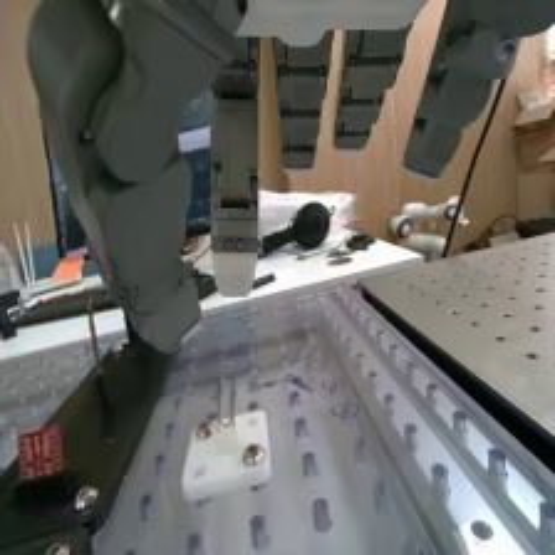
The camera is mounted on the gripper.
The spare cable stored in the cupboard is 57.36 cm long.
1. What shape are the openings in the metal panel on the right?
The openings look like small round holes.
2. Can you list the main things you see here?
Robot hand, headphones, desk, perforated panels, white robot arm
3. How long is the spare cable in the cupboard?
57.36 cm
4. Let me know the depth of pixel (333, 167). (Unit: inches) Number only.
99.0
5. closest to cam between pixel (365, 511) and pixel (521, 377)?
pixel (365, 511)
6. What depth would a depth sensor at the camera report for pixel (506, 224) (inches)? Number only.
109.3
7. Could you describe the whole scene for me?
A dark grey robotic hand reaches down from the top over a clear, perforated surface with a small white piece fixed by screws. Behind it is a cluttered white desk against wood-toned walls. A metal panel full of holes sits on the right.
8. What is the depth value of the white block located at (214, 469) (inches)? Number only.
5.9
